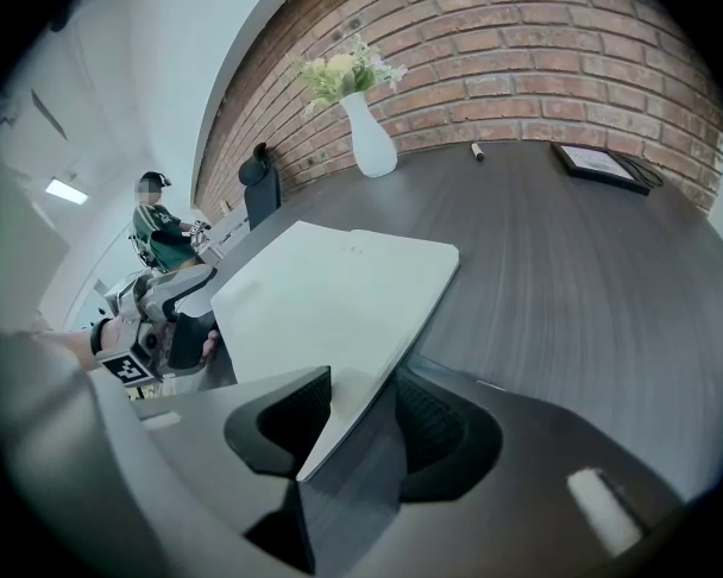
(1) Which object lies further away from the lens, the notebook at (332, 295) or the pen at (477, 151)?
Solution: Probably the pen.
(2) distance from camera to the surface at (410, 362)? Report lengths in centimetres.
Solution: 11.5 centimetres or so.
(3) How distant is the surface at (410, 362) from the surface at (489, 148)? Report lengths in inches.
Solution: Around 19.9 inches, point to point.
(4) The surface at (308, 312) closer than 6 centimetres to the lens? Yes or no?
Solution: no
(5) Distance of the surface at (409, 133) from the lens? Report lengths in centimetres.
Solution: It's about 43.4 centimetres away.
